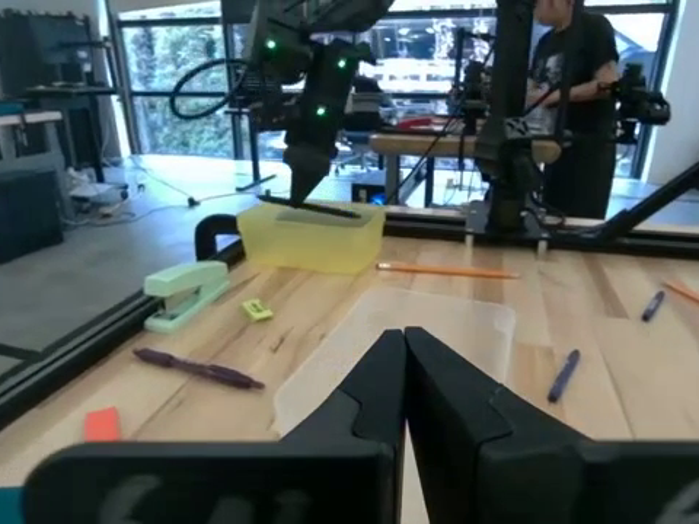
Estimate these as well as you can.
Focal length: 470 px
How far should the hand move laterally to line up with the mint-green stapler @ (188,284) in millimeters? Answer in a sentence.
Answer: It's 191 mm left.
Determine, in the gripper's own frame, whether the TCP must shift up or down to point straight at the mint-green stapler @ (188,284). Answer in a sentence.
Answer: It's down.
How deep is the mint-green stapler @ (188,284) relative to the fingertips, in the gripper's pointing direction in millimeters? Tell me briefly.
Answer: Close to 367 mm.
